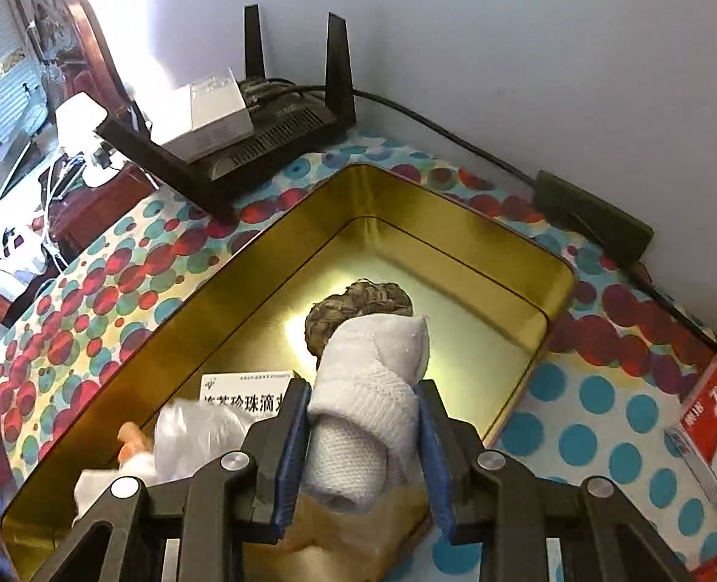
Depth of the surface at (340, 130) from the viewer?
12.7 inches

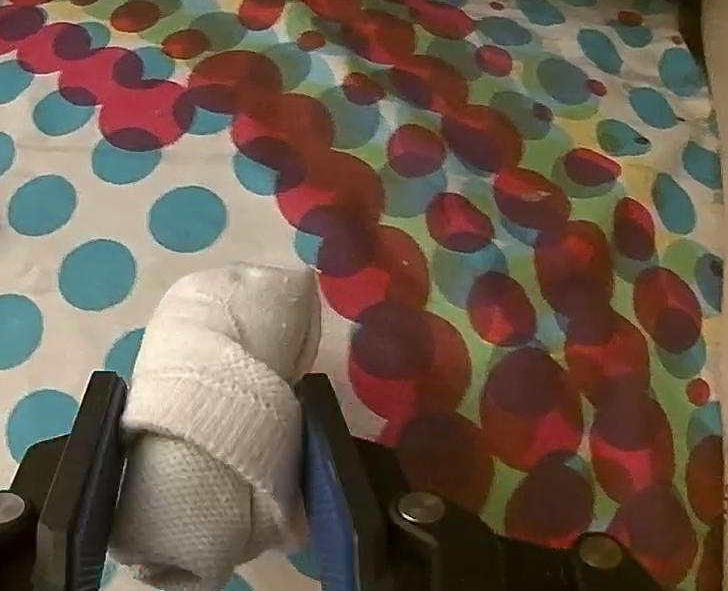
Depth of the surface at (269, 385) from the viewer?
4.1 inches

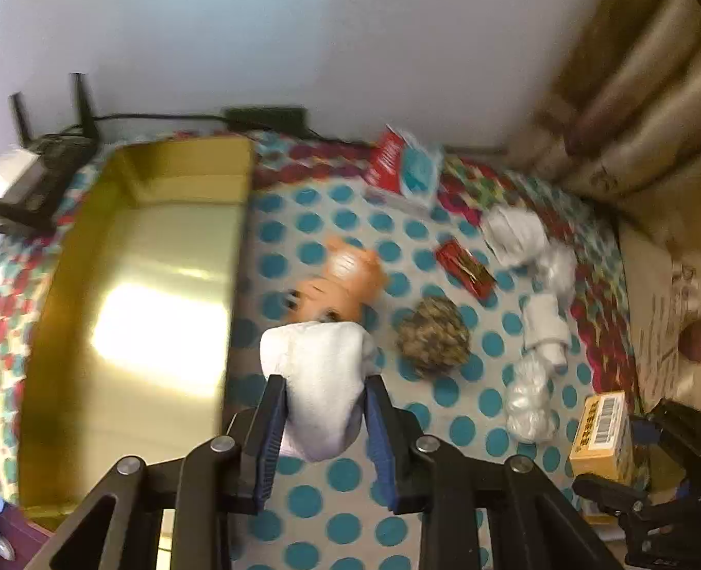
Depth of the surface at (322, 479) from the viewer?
7.2 inches

